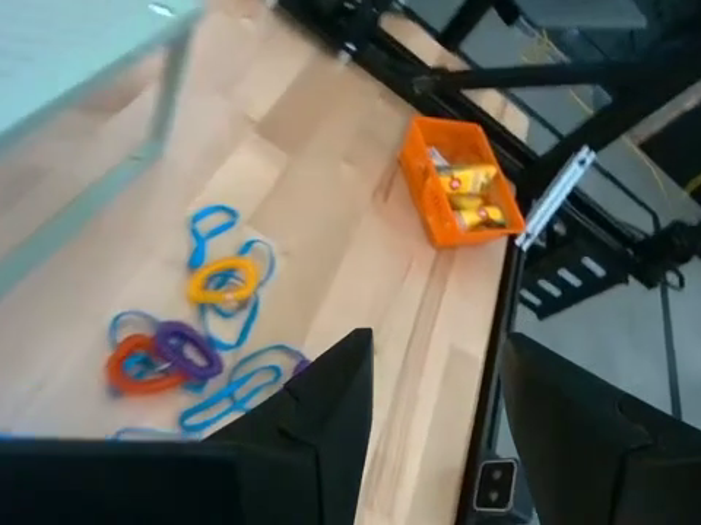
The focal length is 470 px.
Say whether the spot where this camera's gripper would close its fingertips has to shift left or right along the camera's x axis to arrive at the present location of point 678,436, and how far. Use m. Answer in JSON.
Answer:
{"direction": "right", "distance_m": 0.024}

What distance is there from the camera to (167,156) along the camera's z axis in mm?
426

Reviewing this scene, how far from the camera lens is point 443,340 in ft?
1.662

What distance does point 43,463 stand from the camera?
0.038 metres

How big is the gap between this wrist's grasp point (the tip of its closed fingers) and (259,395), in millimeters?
299

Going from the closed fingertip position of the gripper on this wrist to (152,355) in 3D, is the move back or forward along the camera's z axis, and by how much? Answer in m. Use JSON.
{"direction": "forward", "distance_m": 0.241}

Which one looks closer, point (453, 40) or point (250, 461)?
point (250, 461)

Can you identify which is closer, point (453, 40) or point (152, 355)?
point (152, 355)

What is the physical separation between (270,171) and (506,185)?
304 millimetres

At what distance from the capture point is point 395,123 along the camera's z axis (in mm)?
617

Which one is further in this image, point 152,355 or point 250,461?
point 152,355

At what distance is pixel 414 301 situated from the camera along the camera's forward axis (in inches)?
19.99

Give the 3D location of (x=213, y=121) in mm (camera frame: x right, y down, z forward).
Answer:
(-130, -136, 468)

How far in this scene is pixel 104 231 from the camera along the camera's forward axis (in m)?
0.372

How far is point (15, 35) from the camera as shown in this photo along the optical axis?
0.779 ft

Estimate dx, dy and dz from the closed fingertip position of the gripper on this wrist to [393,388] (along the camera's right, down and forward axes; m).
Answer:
(0.023, 0.101, 0.342)

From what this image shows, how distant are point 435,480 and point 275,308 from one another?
0.219 m

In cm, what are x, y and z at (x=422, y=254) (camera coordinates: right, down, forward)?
(8.5, -0.9, 54.4)

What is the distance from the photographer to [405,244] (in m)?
0.537

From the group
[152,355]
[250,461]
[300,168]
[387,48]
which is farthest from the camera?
[387,48]

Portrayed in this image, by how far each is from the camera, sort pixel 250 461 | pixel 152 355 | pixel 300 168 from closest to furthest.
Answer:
pixel 250 461, pixel 152 355, pixel 300 168

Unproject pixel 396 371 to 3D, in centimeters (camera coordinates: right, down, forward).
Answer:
(4.6, 10.7, 46.0)

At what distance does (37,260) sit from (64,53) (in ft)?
0.519

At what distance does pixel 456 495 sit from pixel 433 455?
43 mm

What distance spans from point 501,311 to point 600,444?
0.533 meters

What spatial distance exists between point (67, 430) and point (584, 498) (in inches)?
13.06

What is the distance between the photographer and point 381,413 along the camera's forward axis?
0.432 metres
